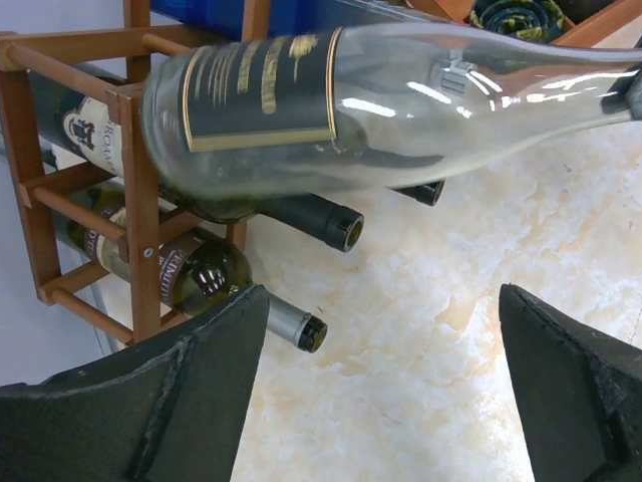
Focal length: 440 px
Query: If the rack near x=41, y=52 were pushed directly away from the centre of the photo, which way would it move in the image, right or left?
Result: left
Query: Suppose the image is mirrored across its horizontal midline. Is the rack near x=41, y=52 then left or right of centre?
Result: left
